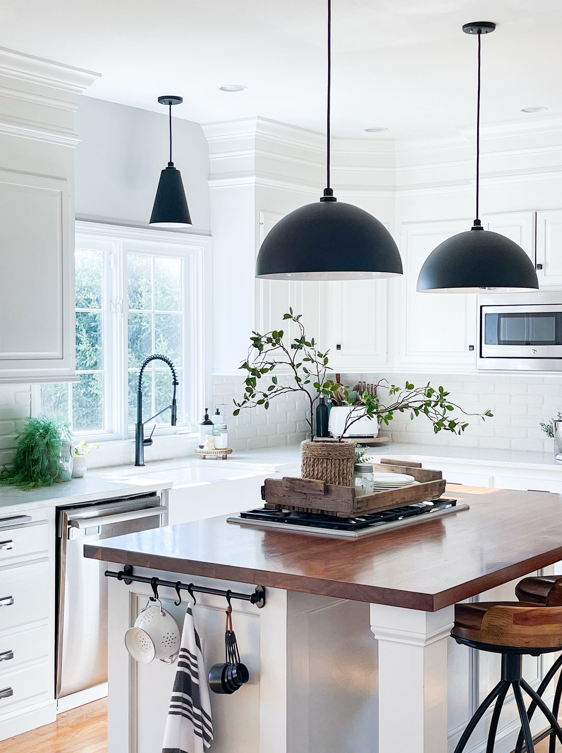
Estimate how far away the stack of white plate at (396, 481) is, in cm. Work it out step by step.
Endpoints: (373, 482), (415, 481)
Real size ≈ 15.2 cm
Size in pixels = √((415 − 373)² + (482 − 481)²) = 42 px
Focal length ≈ 870 px
Depth = focal length × real size / size in pixels = 870 × 15.2 / 42 = 314.9 cm
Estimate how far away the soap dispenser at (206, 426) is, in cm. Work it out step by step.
Endpoints: (205, 408), (204, 443)
Real size ≈ 20.6 cm
Size in pixels = √((205 − 204)² + (443 − 408)²) = 35 px
Depth = focal length × real size / size in pixels = 870 × 20.6 / 35 = 512.1 cm
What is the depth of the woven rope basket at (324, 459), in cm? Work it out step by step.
Endpoints: (301, 461), (354, 461)
Real size ≈ 17.9 cm
Size in pixels = 354 − 301 = 53 px
Depth = focal length × real size / size in pixels = 870 × 17.9 / 53 = 293.8 cm
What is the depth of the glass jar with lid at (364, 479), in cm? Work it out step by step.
Endpoints: (363, 463), (364, 495)
Real size ≈ 11.1 cm
Size in pixels = √((364 − 363)² + (495 − 463)²) = 32 px
Depth = focal length × real size / size in pixels = 870 × 11.1 / 32 = 301.8 cm
